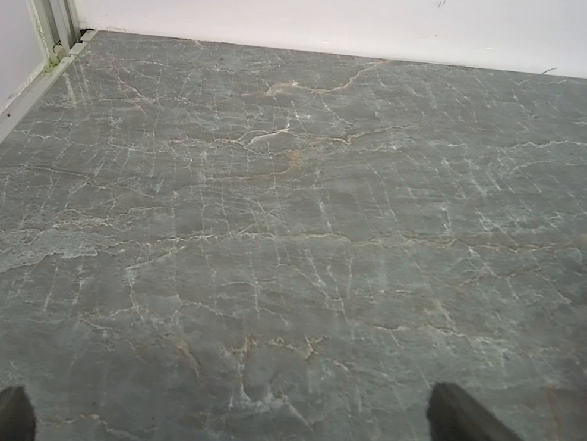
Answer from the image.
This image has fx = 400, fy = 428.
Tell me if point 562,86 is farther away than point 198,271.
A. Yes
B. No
A

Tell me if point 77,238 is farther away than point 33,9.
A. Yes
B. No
B

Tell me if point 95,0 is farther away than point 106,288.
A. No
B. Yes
B

